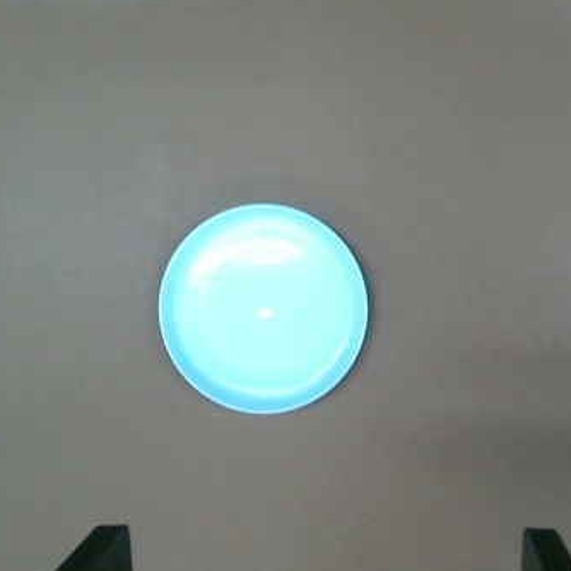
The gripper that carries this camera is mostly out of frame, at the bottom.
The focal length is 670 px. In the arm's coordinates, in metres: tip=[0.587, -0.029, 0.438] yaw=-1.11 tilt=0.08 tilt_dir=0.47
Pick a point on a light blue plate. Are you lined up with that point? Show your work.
Light blue plate: at (262, 306)
Where the gripper would land: (358, 381)
Error right in the image ≈ -0.085 m
Error up in the image ≈ 0.070 m
Image right, in the arm's axes = (cos(yaw), sin(yaw)) = (cos(-1.11), sin(-1.11)) = (0.445, -0.896)
Image up, in the arm's axes = (-sin(yaw), cos(yaw)) = (0.896, 0.445)
Move = error right × image right + error up × image up = -0.085 × (0.445, -0.896) + 0.070 × (0.896, 0.445) = (0.025, 0.107) m
New position = tip + move = (0.587, -0.029) + (0.025, 0.107) = (0.612, 0.078) m
Distance to move = √(0.025² + 0.107²) = 0.110 m
Lined up (within 0.02 m)? 0.110 ≥ 0.02, so no
